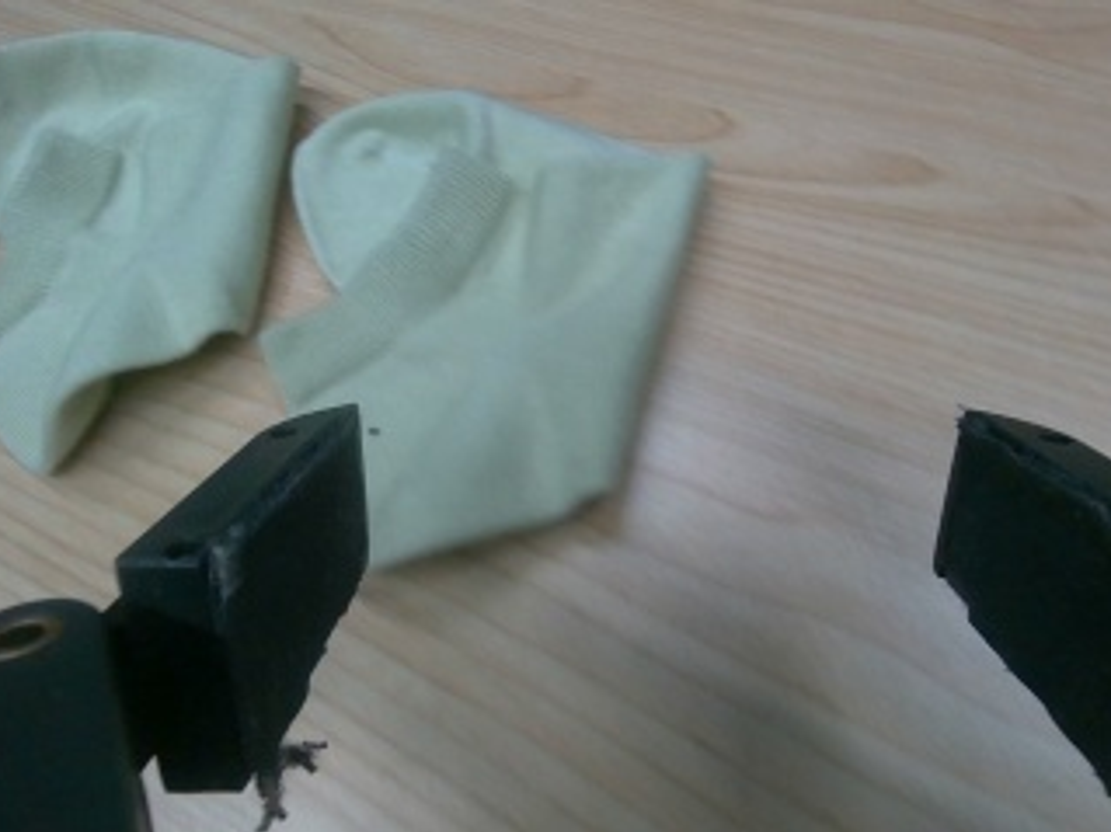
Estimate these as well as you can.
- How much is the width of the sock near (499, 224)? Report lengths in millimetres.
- Best guess: 74mm.
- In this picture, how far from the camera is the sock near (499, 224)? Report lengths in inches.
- Maybe 7.2in.
